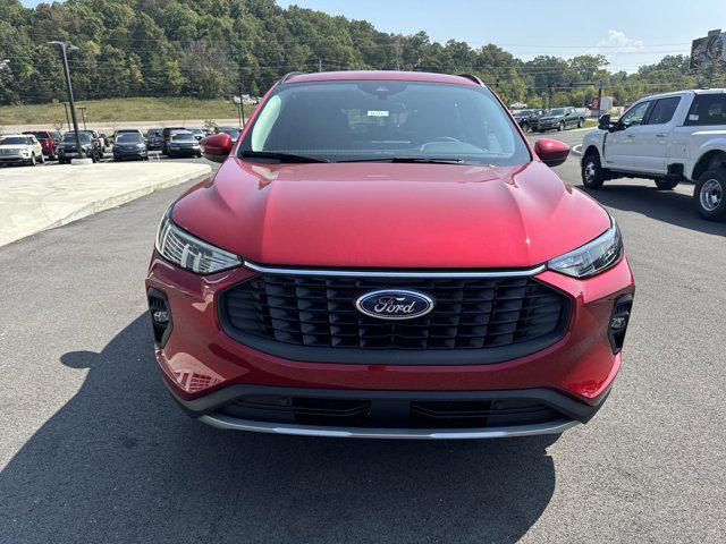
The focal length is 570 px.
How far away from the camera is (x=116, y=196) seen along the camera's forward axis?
11500 mm

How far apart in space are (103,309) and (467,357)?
367cm

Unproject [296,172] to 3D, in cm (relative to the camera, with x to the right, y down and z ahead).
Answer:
(-32, -48, 275)

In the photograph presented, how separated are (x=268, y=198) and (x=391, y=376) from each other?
35.6 inches

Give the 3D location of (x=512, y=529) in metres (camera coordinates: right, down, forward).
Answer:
(0.58, 1.00, 2.19)

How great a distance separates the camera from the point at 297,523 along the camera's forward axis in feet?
7.27

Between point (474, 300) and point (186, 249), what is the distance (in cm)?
115

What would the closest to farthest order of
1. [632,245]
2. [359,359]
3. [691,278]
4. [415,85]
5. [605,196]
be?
[359,359] → [415,85] → [691,278] → [632,245] → [605,196]

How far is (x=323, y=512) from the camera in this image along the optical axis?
227 centimetres

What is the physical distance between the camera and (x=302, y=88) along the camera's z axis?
380 cm

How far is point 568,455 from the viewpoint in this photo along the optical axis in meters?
2.68

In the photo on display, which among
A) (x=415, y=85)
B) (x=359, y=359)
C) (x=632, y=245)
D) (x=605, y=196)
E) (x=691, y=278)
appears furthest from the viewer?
(x=605, y=196)

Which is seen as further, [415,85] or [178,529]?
[415,85]

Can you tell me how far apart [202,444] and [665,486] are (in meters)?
2.09

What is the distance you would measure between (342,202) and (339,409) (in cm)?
82

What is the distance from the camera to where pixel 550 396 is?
209 cm

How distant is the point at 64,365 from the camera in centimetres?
364

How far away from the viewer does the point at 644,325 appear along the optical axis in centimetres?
438

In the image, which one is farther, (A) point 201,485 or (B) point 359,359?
(A) point 201,485

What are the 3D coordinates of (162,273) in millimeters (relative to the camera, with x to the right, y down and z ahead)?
(-815, 7, 2305)

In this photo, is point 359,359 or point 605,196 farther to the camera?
point 605,196

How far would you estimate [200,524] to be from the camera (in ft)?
7.22

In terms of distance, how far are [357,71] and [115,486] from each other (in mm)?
3154
